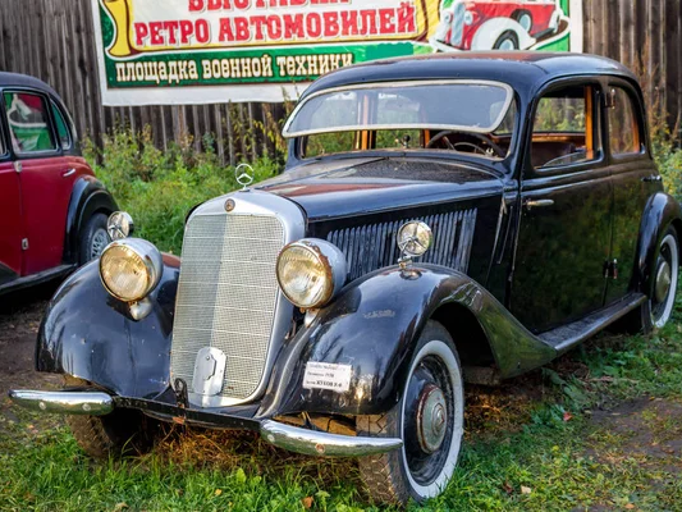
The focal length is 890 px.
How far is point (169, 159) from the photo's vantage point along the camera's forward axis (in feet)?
34.5

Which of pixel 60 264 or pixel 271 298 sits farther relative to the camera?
pixel 60 264

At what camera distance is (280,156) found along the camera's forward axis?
974 cm

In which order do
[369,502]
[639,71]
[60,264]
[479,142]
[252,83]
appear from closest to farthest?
[369,502]
[479,142]
[60,264]
[639,71]
[252,83]

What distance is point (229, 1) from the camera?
990 centimetres

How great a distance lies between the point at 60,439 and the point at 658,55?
6769mm

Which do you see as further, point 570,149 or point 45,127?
point 45,127

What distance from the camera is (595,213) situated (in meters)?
4.85

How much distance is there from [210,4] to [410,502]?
795 centimetres

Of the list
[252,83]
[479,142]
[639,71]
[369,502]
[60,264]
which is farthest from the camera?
[252,83]

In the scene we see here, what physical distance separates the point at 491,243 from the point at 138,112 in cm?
749

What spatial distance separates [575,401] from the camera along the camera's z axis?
4.41 metres

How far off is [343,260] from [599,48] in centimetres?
631

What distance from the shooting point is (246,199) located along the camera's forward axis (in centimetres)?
344

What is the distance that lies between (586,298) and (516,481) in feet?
5.56

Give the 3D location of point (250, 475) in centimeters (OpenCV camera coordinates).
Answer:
(-36, 87, 352)

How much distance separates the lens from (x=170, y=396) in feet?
11.0

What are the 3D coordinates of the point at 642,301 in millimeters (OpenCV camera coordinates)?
(1800, 271, 5311)

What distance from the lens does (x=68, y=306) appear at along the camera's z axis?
11.8 feet

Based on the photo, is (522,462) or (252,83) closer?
(522,462)

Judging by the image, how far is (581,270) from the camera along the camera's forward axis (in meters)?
4.81

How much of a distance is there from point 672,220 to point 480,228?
6.92 ft

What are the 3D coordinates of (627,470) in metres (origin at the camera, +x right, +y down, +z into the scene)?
(1.15, 0.86, 3.59)
